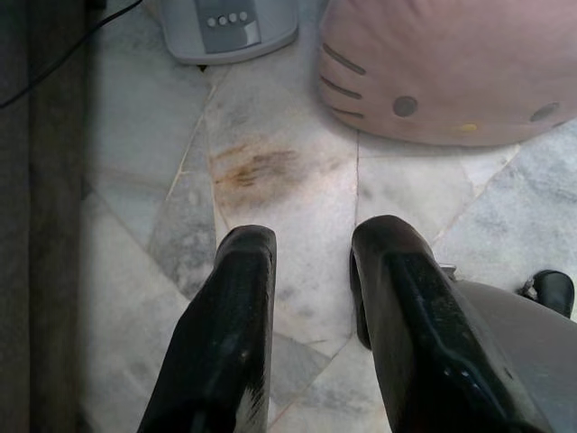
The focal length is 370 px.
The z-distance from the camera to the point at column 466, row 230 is 0.614 meters.
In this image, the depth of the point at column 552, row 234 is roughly 0.608 meters.
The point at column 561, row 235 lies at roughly 0.608 meters from the camera.
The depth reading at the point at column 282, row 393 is 0.624 meters.
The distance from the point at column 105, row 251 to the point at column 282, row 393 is 0.397 meters.
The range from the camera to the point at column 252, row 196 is 0.635 meters.
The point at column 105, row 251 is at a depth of 0.647 meters.
